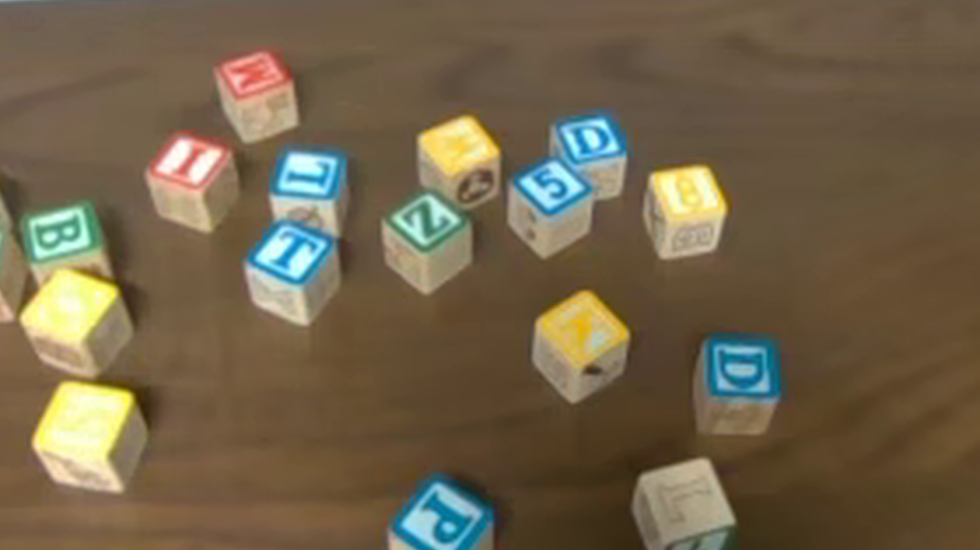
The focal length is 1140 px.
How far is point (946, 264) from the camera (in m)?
0.565
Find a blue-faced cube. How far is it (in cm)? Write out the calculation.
Pixel: (292, 260)
Edge pixels: (252, 249), (333, 290)
Apparent size = √((333 − 252)² + (290 − 249)²) = 91 px
True size ≈ 3.9 cm
Depth = focal length × true size ÷ apparent size = 1140 × 3.9 ÷ 91 = 48.9 cm
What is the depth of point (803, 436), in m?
0.498
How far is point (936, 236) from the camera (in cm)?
57.6
